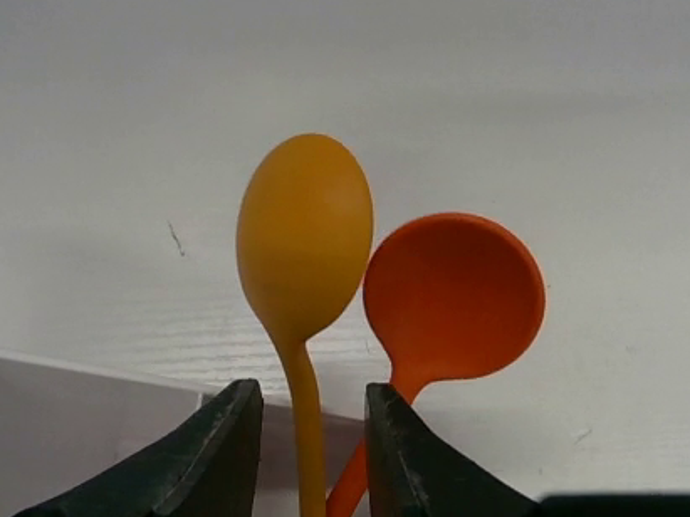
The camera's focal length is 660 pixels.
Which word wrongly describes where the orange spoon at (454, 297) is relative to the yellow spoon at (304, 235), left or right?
Left.
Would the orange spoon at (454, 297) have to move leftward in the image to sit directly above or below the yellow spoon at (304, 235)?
Yes.
